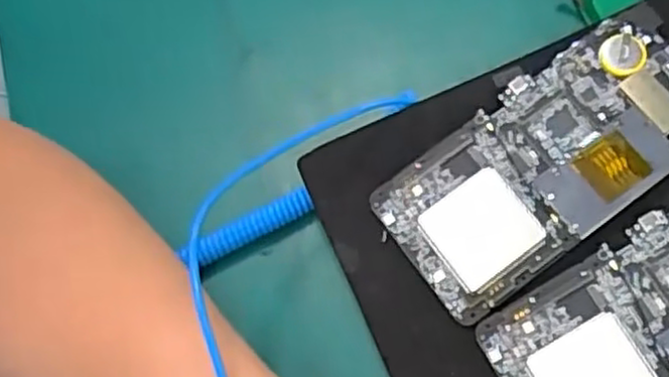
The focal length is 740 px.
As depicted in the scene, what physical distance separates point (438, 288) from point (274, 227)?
0.086 metres

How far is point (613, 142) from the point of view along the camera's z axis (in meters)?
0.308

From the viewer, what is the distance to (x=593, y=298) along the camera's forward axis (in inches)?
11.48

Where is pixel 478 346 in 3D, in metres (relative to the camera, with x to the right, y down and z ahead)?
(0.061, 0.065, 0.302)

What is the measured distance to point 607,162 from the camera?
30.6 centimetres

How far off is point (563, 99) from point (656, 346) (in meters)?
0.113

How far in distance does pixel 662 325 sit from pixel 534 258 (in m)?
0.057

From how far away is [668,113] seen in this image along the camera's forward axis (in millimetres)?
306

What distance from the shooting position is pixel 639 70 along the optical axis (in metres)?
0.314

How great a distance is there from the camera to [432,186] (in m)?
0.326

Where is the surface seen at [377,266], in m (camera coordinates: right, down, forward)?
(0.020, 0.034, 0.324)

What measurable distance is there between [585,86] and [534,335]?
4.45 inches

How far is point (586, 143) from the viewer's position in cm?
31.3

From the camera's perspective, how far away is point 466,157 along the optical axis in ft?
1.066

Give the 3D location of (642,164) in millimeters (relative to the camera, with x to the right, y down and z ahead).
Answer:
(132, -10, 303)

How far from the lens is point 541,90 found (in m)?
0.325
